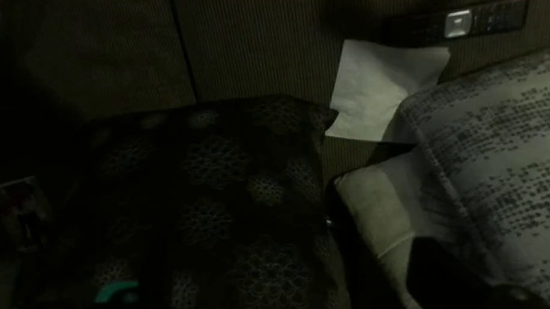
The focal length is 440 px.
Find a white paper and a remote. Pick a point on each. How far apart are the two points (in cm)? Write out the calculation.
White paper: pixel (375, 91), depth: about 71.5 cm
Remote: pixel (488, 17), depth: about 63.7 cm
Offset across the image: about 16.0 cm
Depth offset = 71.5 - 63.7 = 7.8 cm
Straight-line distance = sqrt(offset across the image^2 + depth offset^2) = sqrt(16.0^2 + 7.8^2) = 17.8 cm
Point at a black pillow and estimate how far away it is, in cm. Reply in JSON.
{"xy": [213, 211], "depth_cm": 56.7}
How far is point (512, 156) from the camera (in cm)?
53.0
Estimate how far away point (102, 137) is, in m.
0.754
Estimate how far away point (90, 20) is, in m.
0.728
